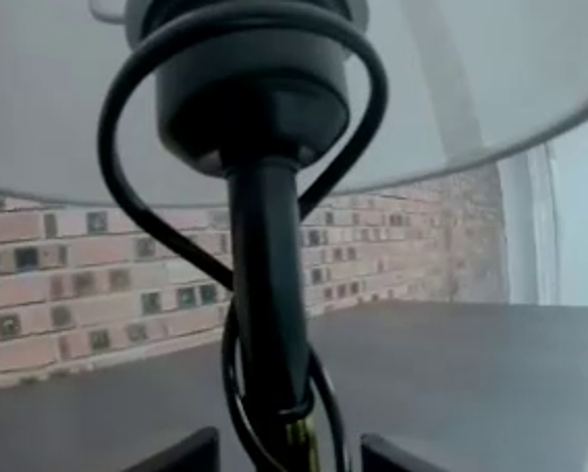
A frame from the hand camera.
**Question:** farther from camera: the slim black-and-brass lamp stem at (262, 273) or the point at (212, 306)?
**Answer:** point at (212, 306)

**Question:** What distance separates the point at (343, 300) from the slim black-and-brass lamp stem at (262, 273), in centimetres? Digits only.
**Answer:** 98.5

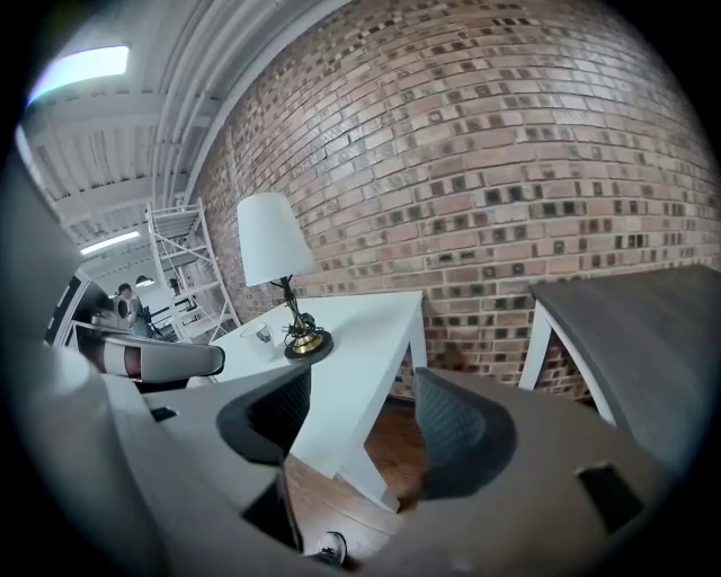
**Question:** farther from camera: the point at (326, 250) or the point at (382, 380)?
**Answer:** point at (326, 250)

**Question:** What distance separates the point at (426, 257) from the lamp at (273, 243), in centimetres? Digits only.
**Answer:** 49.2

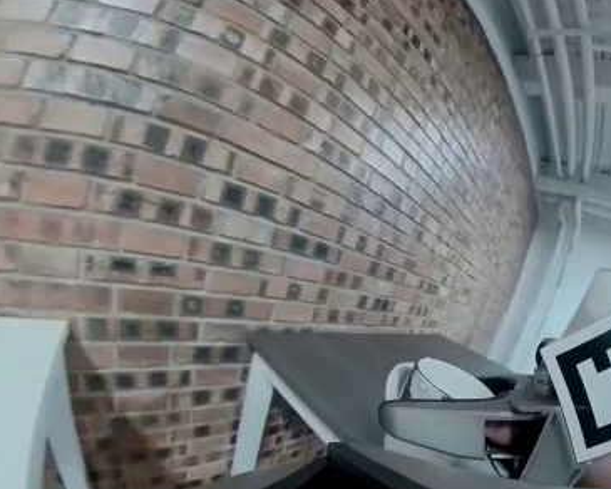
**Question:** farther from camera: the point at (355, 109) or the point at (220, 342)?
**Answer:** point at (355, 109)

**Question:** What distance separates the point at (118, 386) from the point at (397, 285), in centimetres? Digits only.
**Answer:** 92.9

